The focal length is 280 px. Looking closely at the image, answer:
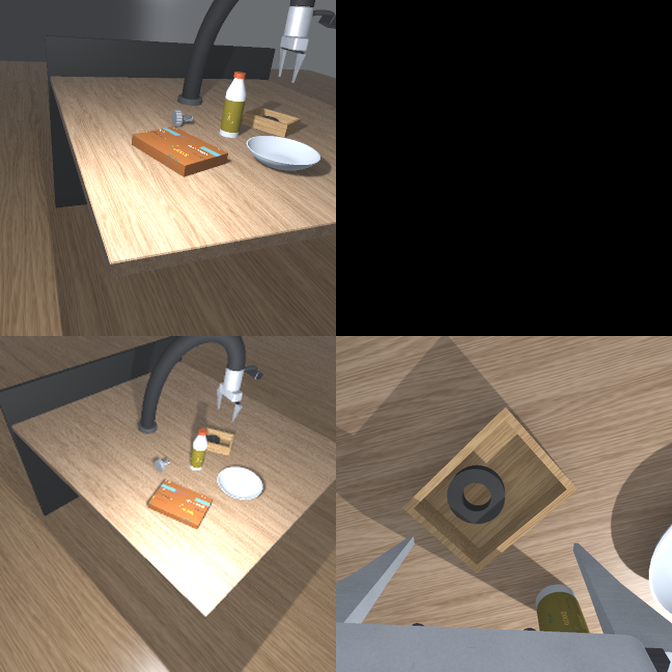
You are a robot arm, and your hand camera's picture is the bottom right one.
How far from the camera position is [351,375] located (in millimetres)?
277

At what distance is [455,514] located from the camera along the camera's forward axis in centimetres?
30.3

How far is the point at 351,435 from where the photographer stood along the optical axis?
297 mm

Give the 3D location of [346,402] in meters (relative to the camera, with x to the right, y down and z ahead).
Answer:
(-0.160, -0.103, 0.286)

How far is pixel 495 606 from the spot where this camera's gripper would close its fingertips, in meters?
0.23

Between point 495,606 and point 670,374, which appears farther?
point 495,606

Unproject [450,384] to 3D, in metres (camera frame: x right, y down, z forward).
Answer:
(-0.053, -0.120, 0.279)

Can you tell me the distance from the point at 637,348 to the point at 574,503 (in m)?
0.17

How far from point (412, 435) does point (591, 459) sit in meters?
0.19

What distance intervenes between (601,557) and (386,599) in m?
0.28

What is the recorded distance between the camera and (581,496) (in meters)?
0.32

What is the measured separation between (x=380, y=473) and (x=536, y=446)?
176 mm

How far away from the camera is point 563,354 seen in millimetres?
270

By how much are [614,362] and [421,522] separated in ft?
0.83

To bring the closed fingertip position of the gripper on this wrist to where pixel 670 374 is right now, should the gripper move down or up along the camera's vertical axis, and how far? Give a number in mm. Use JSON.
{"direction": "up", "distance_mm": 153}

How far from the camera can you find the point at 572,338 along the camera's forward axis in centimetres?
26.5

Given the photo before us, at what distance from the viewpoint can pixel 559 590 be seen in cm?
34.8

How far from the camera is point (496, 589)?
1.186ft

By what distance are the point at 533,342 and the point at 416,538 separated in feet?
0.82

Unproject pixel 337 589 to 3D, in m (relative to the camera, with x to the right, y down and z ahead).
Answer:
(-0.071, 0.036, 0.120)

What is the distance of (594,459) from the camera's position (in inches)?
11.99
